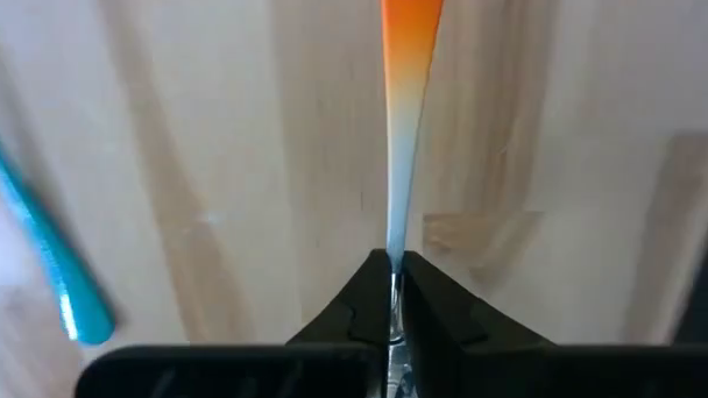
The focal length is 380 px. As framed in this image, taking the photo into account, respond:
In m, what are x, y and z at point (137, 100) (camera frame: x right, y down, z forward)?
(-0.064, -0.029, 0.113)

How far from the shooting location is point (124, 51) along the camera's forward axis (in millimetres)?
107

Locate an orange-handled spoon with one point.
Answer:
(406, 92)

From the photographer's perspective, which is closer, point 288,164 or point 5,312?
point 288,164

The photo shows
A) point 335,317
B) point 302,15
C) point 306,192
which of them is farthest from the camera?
point 306,192

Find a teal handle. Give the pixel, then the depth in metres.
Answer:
[49, 261], 0.132 metres

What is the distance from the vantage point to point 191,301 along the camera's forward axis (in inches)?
5.56

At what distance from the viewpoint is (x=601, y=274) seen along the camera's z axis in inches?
5.37

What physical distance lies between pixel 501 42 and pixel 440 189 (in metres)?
0.047

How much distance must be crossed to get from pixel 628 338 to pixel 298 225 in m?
0.139

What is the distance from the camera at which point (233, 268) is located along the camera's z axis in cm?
13.5

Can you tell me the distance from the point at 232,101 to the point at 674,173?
0.143 metres

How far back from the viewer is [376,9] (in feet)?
0.337

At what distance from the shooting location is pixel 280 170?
12.1 cm

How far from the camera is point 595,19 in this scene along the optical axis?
0.339 feet

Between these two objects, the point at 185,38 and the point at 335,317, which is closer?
the point at 335,317

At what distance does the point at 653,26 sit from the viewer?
0.104 m

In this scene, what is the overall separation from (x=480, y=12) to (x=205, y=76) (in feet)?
0.262

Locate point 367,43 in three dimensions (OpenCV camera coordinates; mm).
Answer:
(4, -44, 106)
